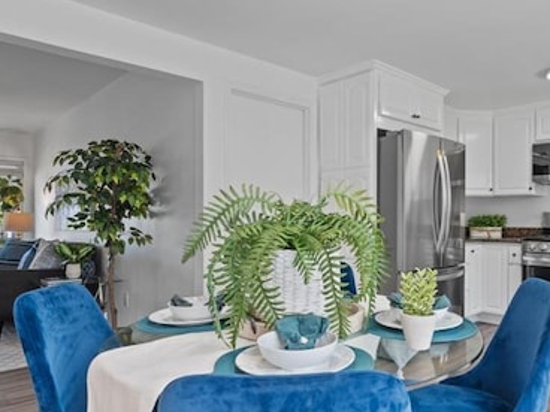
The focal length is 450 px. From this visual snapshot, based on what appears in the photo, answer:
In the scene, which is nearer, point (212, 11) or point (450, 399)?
point (450, 399)

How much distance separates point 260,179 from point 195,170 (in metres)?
0.50

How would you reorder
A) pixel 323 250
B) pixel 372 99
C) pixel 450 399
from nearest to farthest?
pixel 323 250
pixel 450 399
pixel 372 99

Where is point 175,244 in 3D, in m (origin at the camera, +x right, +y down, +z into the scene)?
(-0.74, 0.30, 3.63)

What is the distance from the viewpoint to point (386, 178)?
132 inches

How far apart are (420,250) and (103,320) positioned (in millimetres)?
2396

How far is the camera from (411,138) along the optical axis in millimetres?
3280

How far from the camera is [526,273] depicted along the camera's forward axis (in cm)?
391

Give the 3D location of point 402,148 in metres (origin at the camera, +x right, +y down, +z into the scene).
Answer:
(0.96, -0.43, 3.25)

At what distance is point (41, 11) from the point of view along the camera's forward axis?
103 inches

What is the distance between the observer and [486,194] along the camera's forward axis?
14.8 ft

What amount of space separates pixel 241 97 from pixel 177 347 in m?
2.49

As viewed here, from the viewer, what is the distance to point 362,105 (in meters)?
3.42

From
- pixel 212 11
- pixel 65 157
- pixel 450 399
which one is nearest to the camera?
pixel 450 399

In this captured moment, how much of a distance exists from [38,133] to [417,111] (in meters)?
5.79

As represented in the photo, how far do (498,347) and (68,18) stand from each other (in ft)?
8.87

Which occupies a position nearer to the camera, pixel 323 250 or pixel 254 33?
pixel 323 250

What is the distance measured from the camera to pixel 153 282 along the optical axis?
3.91 metres

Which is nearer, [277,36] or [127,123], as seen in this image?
[277,36]

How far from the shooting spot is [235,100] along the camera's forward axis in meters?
3.41

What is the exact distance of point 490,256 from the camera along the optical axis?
4244 mm

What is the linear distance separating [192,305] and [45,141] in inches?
243

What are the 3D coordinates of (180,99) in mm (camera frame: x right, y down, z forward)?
(-677, -792, 3553)
